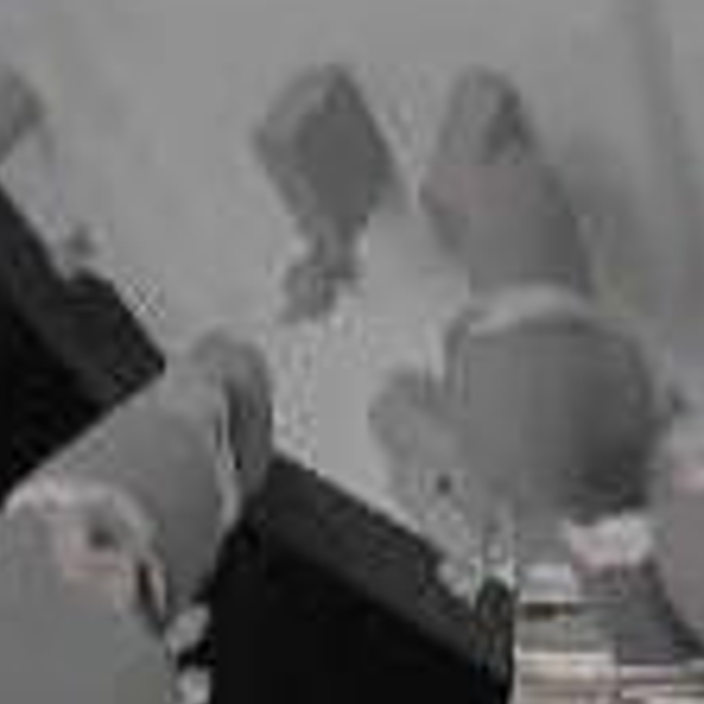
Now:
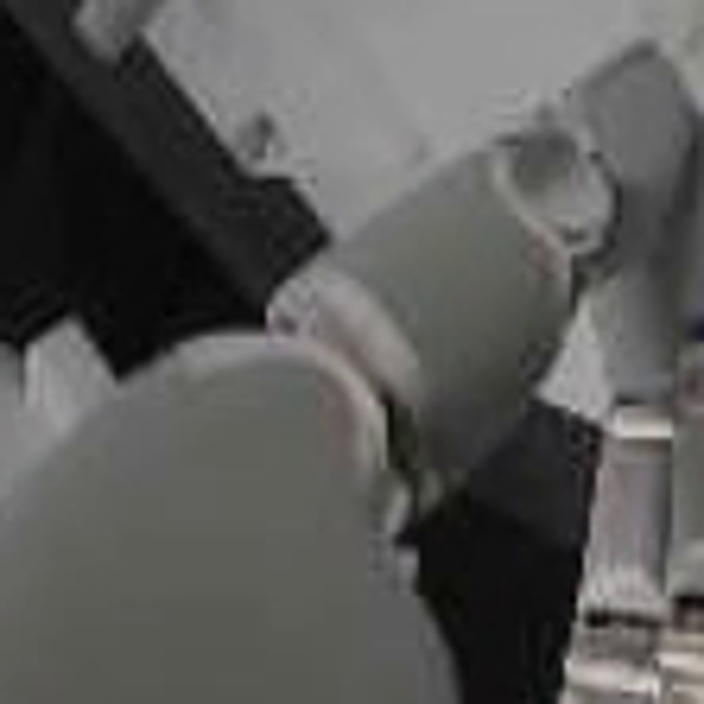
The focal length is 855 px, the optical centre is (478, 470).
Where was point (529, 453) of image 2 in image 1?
[313, 513]
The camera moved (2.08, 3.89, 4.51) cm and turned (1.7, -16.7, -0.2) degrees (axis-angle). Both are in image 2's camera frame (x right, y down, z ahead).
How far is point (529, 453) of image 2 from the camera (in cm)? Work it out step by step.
In image 1: (313, 513)
Lens distortion: too large to triangulate
Depth ≈ 41.9 cm
